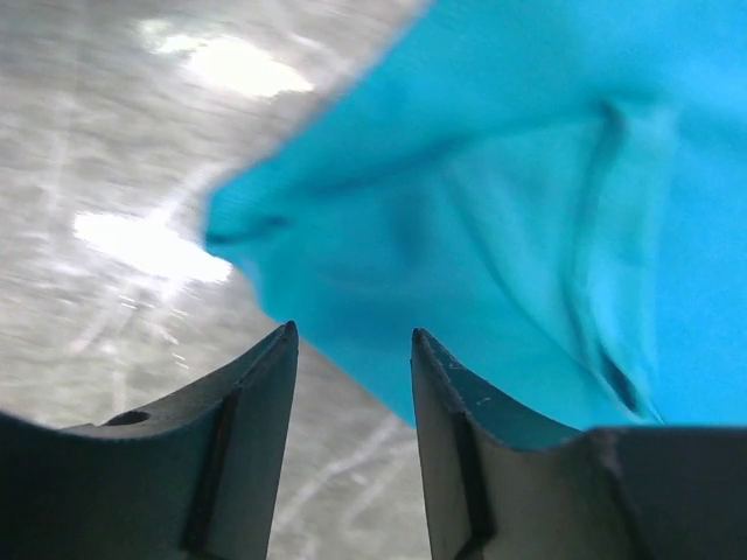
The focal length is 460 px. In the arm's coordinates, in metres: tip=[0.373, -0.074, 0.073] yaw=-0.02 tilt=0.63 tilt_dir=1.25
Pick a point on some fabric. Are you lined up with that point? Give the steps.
Fabric: at (522, 191)
Going straight down, the gripper lands at: (332, 286)
Offset right in the image ≈ 0.084 m
Offset up in the image ≈ 0.042 m
Image right, in the arm's axes = (cos(yaw), sin(yaw)) = (cos(-0.02), sin(-0.02)) = (1.000, -0.020)
Image up, in the arm's axes = (-sin(yaw), cos(yaw)) = (0.020, 1.000)
Move = offset right × image right + offset up × image up = 0.084 × (1.000, -0.020) + 0.042 × (0.020, 1.000) = (0.085, 0.040) m
Target = tip + move = (0.373, -0.074) + (0.085, 0.040) = (0.458, -0.034) m
Length of the move = √(0.085² + 0.040²) = 0.094 m
Lined up (within 0.02 m)? 0.094 ≥ 0.02, so no
